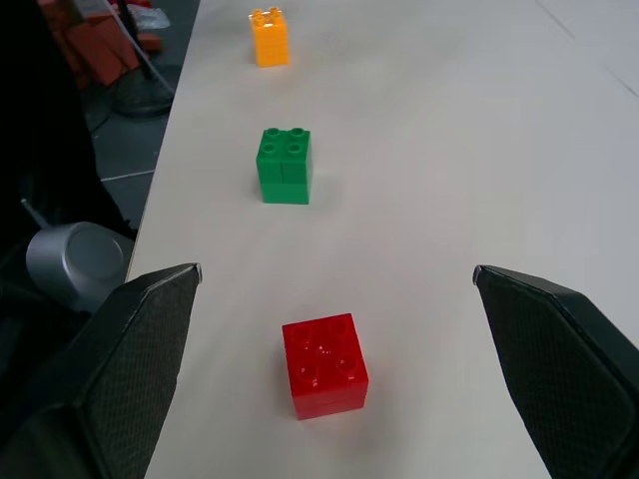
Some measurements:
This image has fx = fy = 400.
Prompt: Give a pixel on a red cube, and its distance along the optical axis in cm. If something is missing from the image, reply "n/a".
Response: (323, 365), 15.6 cm

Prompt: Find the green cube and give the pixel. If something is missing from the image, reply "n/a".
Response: (283, 166)

